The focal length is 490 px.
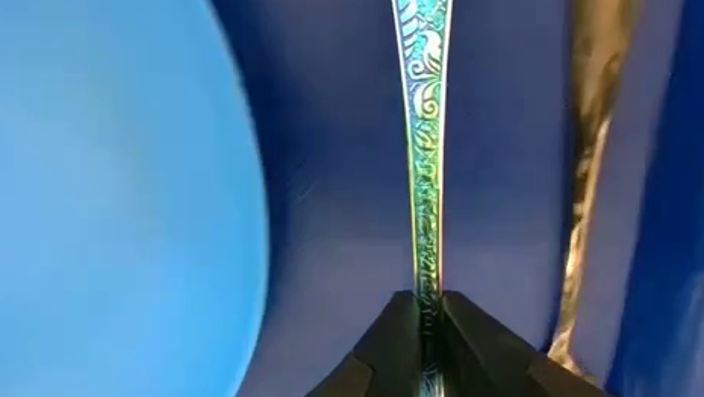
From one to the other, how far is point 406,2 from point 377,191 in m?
0.066

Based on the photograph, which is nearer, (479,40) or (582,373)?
(479,40)

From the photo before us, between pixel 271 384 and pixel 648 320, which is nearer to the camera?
pixel 648 320

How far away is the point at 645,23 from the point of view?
12.0cm

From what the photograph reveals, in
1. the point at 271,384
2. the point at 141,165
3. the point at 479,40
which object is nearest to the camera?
the point at 479,40

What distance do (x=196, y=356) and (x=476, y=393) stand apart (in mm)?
123

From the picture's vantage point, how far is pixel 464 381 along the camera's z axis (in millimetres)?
76

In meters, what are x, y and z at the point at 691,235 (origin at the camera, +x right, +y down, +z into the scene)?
(0.093, 0.010, 0.128)

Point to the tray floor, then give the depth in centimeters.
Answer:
(501, 179), 14.0 centimeters

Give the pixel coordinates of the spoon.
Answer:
[426, 132]

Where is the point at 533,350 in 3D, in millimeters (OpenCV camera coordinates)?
(28, 24, 73)

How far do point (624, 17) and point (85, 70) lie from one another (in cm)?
14.6

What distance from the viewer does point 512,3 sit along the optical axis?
125 mm

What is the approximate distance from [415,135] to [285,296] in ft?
0.285

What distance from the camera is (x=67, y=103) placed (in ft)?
0.489

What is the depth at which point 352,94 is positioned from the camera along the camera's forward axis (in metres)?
0.136

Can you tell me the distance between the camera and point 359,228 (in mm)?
150

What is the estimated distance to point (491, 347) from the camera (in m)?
0.074

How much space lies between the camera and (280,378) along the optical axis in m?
0.175
